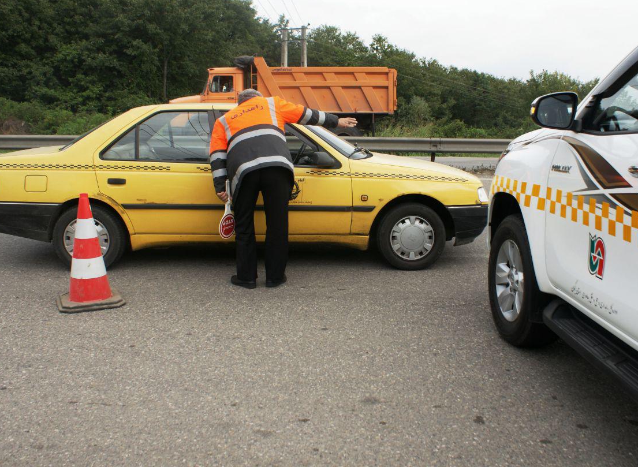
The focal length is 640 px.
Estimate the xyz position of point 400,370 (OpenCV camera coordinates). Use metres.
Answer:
(0.45, 0.75, 3.50)

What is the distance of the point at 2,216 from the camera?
550 cm

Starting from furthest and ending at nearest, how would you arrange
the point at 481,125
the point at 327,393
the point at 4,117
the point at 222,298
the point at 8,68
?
the point at 481,125 > the point at 8,68 > the point at 4,117 > the point at 222,298 > the point at 327,393

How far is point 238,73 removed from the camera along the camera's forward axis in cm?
1958

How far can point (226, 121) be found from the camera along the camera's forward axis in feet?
16.9

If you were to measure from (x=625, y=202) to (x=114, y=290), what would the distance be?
3.77 m

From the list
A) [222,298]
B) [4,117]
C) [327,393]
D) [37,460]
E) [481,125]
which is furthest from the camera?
[481,125]

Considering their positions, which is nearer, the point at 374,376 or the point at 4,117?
the point at 374,376

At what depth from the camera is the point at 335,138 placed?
5.96 meters

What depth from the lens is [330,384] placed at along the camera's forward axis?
3.32m

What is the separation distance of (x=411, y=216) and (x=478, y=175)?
6990 mm

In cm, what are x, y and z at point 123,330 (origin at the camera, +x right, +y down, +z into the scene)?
(-125, 62, 412)

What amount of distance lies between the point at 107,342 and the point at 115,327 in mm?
267

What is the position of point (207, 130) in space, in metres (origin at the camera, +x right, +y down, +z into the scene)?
(-0.99, -0.92, 5.65)

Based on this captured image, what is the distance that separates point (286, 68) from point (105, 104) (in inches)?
821

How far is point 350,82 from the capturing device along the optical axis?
20.5m

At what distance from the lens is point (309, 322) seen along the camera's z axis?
169 inches

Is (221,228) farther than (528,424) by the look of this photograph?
Yes

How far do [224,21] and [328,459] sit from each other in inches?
2327

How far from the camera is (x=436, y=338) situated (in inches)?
157

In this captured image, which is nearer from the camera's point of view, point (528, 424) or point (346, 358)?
point (528, 424)

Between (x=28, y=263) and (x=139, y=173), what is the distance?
1.40m

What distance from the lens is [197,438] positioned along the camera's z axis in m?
2.79
